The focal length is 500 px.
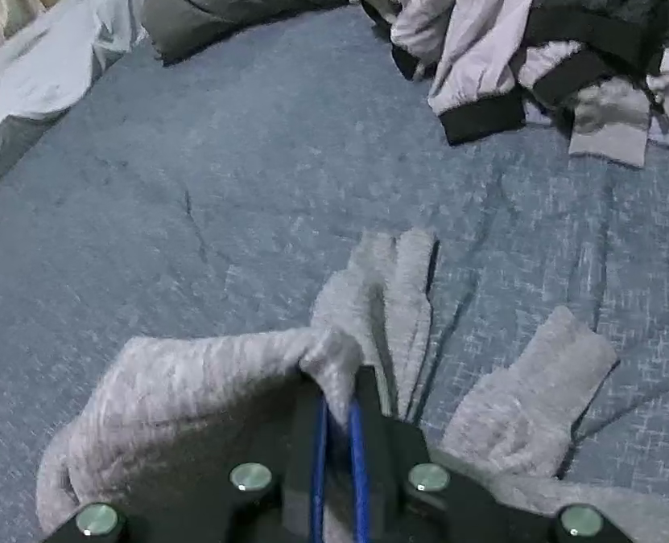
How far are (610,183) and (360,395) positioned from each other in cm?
38.7

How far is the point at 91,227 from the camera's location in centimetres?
62.6

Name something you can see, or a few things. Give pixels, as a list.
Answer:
- grey knit sweatshirt [208, 386]

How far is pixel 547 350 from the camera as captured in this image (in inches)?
12.20

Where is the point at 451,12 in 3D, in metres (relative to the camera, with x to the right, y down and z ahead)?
(0.134, -0.297, 0.504)

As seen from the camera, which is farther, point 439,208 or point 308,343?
point 439,208

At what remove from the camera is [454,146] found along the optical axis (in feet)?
1.595

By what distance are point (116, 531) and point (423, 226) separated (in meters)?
0.397

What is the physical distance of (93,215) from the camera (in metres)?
0.640

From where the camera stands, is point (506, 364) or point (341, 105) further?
point (341, 105)

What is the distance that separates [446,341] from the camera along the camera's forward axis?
1.179ft

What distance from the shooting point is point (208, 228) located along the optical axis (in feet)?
1.755

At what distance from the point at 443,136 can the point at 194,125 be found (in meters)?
0.393

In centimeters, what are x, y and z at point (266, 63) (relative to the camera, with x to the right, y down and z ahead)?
(-10.9, -33.4, 74.6)

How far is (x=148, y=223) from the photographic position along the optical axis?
582mm

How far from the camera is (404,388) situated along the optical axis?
1.097 ft

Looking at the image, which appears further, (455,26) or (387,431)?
(455,26)

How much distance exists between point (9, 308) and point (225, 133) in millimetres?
390
